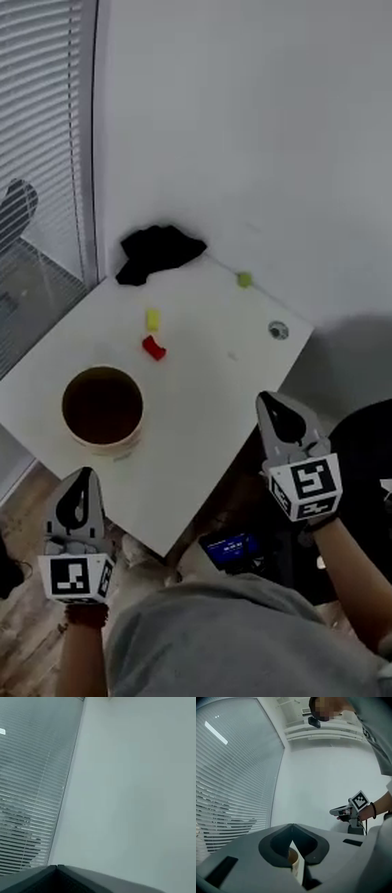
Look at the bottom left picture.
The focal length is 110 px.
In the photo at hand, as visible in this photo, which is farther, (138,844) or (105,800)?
(105,800)

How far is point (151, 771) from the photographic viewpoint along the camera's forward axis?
2.025ft

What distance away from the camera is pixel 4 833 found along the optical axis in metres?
0.457

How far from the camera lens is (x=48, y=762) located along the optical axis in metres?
0.705

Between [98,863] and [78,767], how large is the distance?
2.174 feet

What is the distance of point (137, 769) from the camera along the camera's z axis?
658 millimetres

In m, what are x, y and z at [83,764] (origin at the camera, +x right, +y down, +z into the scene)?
(-0.101, -0.223, 0.823)

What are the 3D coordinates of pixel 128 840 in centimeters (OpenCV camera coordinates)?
(16.2, 22.5, 56.2)

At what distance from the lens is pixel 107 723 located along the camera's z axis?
33.47 inches

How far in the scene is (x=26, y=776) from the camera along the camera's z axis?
58.8 cm

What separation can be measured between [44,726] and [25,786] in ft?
1.594

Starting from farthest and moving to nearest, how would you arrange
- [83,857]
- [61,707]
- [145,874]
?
1. [61,707]
2. [83,857]
3. [145,874]

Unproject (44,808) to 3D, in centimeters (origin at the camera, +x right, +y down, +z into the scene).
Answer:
(-34.2, 8.2, 65.7)

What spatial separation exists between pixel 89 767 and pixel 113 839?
0.488m

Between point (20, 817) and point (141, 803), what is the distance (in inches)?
26.76

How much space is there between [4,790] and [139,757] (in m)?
0.804

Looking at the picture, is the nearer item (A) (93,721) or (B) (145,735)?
(B) (145,735)

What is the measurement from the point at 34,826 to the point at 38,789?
0.247 metres

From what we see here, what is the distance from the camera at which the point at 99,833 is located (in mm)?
627

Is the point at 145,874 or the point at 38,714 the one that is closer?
the point at 145,874

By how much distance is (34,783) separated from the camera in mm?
622

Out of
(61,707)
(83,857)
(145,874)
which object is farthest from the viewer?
(61,707)

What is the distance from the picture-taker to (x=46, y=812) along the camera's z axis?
66.7 cm
